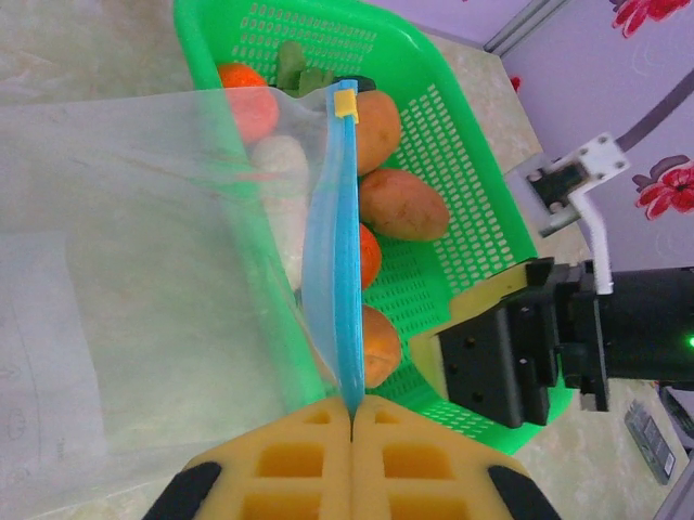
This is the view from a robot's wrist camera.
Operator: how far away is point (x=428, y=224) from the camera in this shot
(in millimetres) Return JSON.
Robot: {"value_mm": 385}
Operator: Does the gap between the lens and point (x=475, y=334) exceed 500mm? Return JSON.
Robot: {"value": false}
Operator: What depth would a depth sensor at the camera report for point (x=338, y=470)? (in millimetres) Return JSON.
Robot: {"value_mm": 63}
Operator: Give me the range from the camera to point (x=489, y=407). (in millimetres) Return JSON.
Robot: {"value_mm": 205}
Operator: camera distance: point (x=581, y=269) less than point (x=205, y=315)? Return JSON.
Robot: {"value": true}
